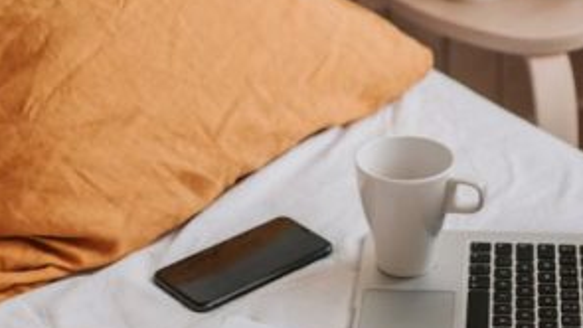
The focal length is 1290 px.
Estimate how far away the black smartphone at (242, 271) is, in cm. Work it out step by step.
Opposite edges: (170, 296), (315, 231)
Actual size across the line of sight: about 14.7 cm
Apparent size = sqrt((315 - 170)^2 + (296 - 231)^2) = 159 px
Distance from the camera = focal length * actual size / apparent size = 1290 * 14.7 / 159 = 119.3 cm
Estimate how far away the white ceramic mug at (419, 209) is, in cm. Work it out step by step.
Opposite edges: (416, 136), (416, 277)
Actual size across the line of sight: about 12.7 cm
Apparent size = 277 - 136 = 141 px
Distance from the camera = focal length * actual size / apparent size = 1290 * 12.7 / 141 = 116.2 cm
